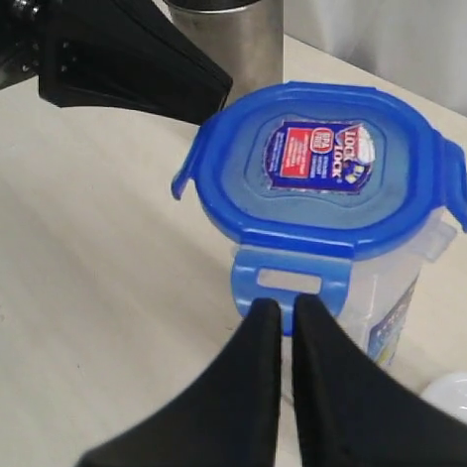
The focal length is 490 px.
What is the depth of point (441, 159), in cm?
16.3
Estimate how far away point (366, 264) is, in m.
0.154
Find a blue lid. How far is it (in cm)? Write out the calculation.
Pixel: (330, 171)
Endpoints: (201, 201), (448, 140)
Size in pixels = √((448 − 201)² + (201 − 140)²) = 254 px
Physical size ≈ 8.8 cm
Distance from the camera = focal length × physical size ÷ size in pixels = 490 × 8.8 ÷ 254 = 17.0 cm
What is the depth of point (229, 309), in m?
0.346
